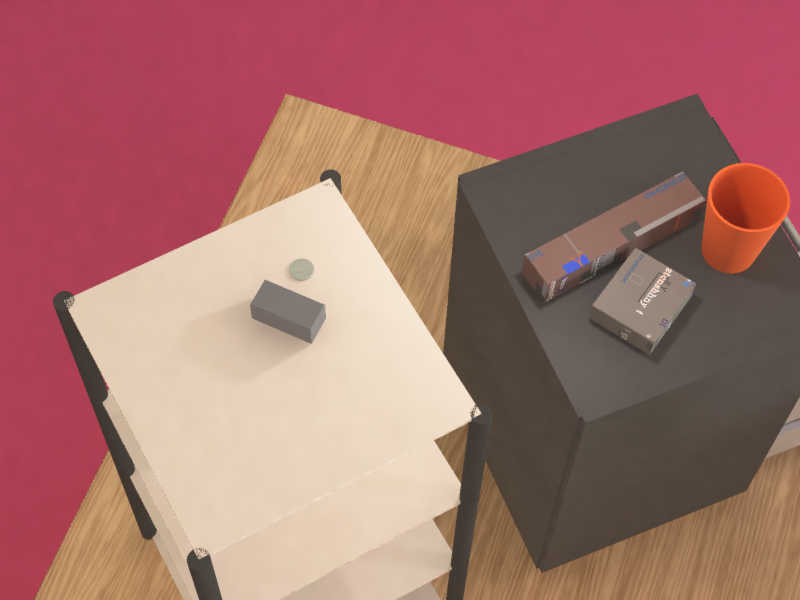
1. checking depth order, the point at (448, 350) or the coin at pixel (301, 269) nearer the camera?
the coin at pixel (301, 269)
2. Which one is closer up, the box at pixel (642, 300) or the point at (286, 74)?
the box at pixel (642, 300)
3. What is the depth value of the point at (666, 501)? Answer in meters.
about 1.89 m
